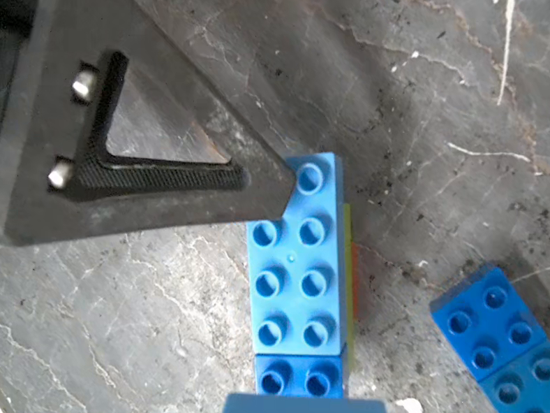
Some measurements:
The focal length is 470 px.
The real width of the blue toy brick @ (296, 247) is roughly 0.033 meters.
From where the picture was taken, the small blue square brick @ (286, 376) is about 0.163 meters away.
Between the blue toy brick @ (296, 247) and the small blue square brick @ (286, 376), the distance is 0.042 meters.
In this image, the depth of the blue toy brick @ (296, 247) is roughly 0.156 meters.
